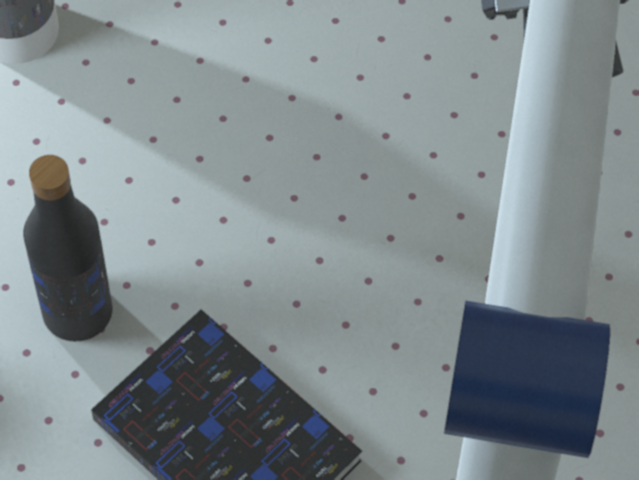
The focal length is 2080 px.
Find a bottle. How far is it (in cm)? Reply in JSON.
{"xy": [66, 255], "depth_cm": 162.0}
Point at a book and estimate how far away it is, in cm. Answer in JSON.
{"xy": [220, 415], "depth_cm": 169.3}
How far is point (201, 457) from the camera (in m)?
1.675
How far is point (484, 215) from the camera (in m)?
1.809
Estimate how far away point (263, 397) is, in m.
1.701
